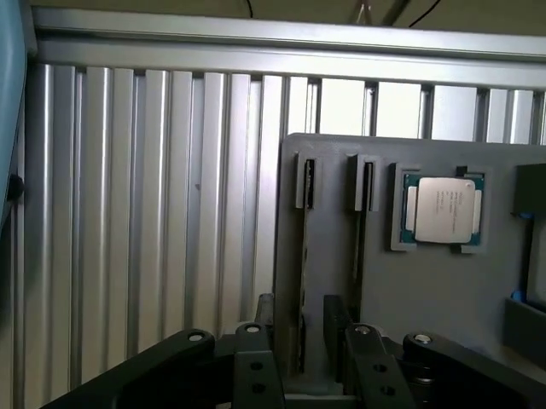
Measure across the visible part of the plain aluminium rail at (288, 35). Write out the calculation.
Physical span ≈ 1.6 cm
Edges: (288, 46), (290, 22)
Span in pixels = √((290 − 288)² + (46 − 22)²) = 24 px
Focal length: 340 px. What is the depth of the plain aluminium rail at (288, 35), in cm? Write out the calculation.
Distance = focal length × physical span / span in pixels = 340 × 1.6 / 24 = 22.7 cm
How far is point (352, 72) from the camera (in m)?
0.232
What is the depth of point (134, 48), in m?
0.229
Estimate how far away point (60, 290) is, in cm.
23.6
